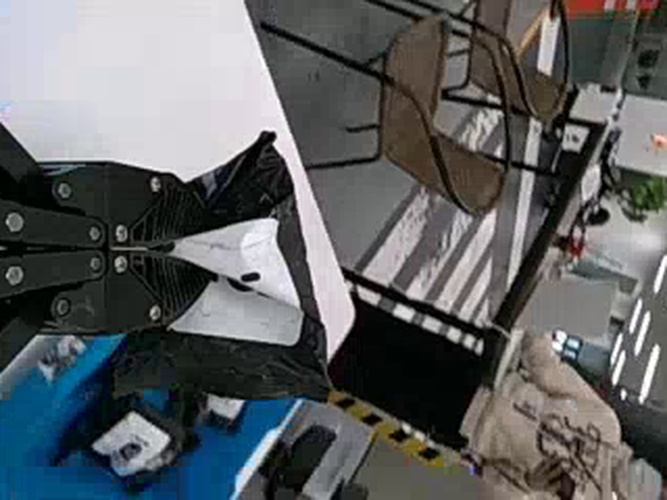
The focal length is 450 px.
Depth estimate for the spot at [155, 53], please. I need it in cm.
37.8 cm.
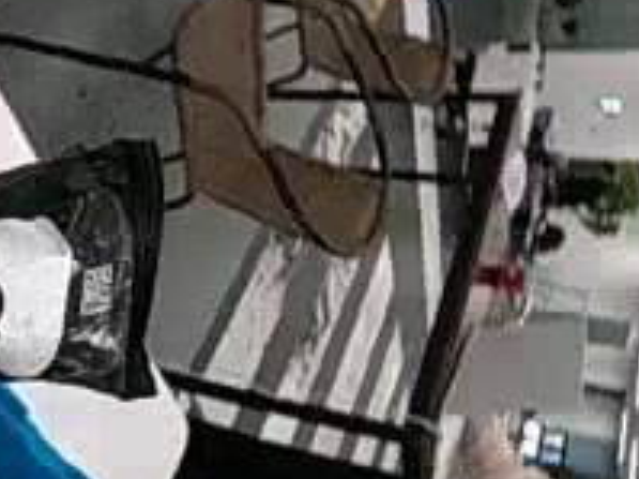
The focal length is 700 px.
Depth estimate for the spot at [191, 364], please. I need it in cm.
247.7 cm.
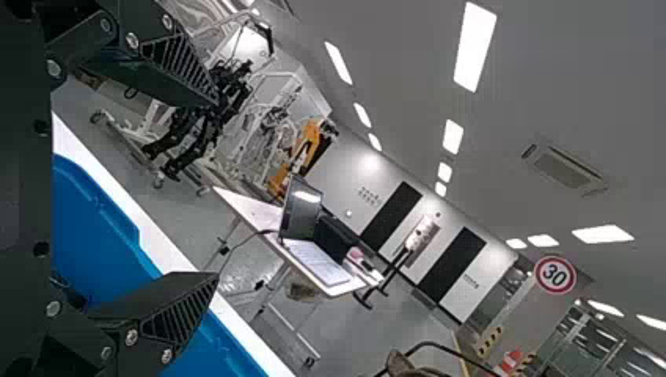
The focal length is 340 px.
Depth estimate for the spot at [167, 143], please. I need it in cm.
316.8 cm.
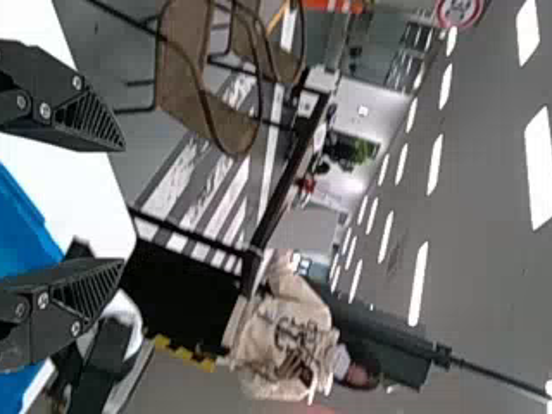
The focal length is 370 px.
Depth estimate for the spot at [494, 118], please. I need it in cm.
477.7 cm.
